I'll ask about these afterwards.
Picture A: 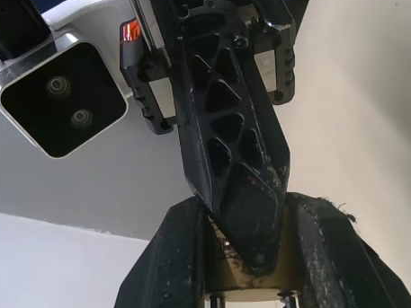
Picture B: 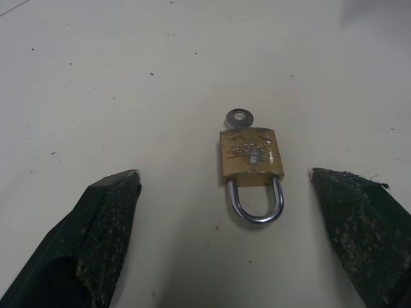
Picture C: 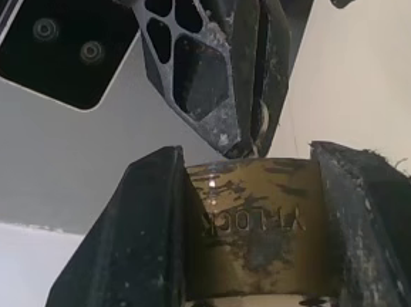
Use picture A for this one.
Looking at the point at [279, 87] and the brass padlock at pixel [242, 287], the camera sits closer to the brass padlock at pixel [242, 287].
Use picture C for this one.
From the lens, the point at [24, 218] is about 87.7 centimeters away.
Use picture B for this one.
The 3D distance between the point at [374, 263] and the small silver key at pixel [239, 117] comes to 7.7 centimeters.
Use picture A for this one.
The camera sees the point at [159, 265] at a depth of 6.6 centimeters.
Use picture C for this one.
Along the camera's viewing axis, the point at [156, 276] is 6.6 centimeters out.
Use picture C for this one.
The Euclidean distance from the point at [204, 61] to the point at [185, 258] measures 4.2 centimeters.
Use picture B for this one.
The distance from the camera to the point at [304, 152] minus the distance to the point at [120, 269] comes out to 3.1 centimeters.
